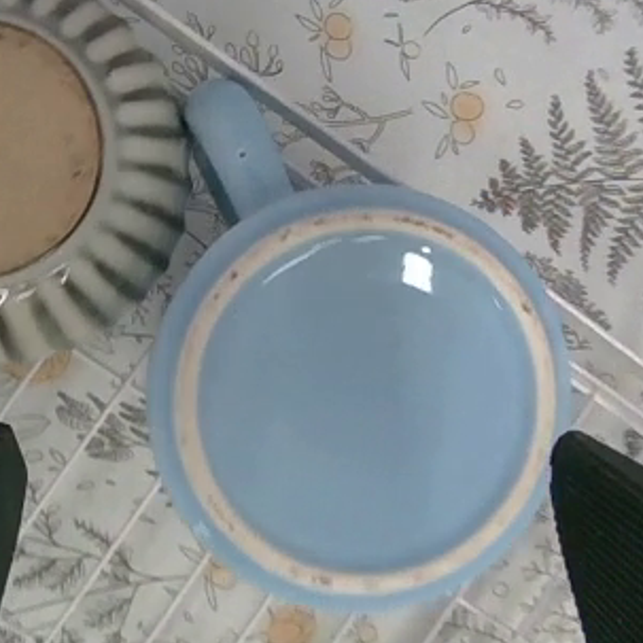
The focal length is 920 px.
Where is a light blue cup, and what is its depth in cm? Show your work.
Location: (355, 374)
Edge pixels: (328, 605), (388, 187)
Size in pixels = √((388 - 328)² + (605 - 187)²) = 422 px
True size ≈ 9.9 cm
Depth = focal length · true size / size in pixels = 920 · 9.9 / 422 = 21.6 cm
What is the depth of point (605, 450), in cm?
13.0
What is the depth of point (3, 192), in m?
0.207
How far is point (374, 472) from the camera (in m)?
0.213
